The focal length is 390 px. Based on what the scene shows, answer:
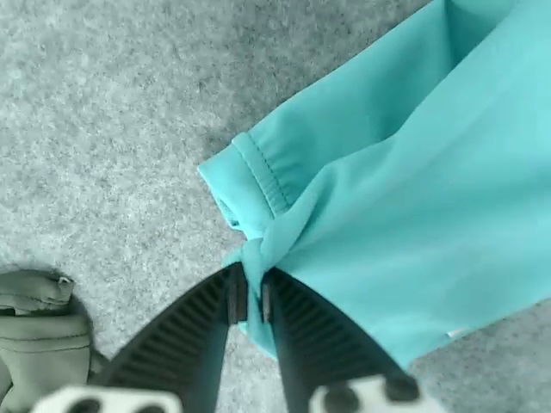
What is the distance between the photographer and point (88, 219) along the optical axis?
0.619 ft

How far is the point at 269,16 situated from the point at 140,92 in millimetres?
59

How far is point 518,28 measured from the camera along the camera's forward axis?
130 mm

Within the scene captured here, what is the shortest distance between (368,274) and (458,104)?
75 mm

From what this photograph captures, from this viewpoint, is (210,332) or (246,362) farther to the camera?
(246,362)

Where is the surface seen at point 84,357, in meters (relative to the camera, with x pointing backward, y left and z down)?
(-0.212, 0.099, 0.083)

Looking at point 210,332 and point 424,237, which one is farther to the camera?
point 424,237

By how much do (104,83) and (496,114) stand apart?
15.0cm

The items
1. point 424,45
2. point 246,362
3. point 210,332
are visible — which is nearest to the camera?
point 210,332

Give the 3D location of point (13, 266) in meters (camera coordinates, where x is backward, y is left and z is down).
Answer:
(-0.199, 0.129, 0.032)

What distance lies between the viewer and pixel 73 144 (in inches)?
6.75

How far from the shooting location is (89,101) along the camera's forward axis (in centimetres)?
16.3

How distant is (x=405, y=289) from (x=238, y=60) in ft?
0.386

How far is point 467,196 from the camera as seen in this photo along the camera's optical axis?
15.4 cm

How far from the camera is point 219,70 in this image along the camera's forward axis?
15.5cm

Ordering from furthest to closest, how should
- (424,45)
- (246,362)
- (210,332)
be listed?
1. (246,362)
2. (424,45)
3. (210,332)

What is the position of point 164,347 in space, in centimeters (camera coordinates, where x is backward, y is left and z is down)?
(-9.1, 2.4, 3.3)

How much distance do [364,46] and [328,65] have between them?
1.5cm

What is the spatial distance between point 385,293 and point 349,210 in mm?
46

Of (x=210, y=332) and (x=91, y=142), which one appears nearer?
(x=210, y=332)

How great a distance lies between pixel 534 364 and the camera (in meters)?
0.205

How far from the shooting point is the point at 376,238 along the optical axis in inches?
6.27

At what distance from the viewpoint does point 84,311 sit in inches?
8.23
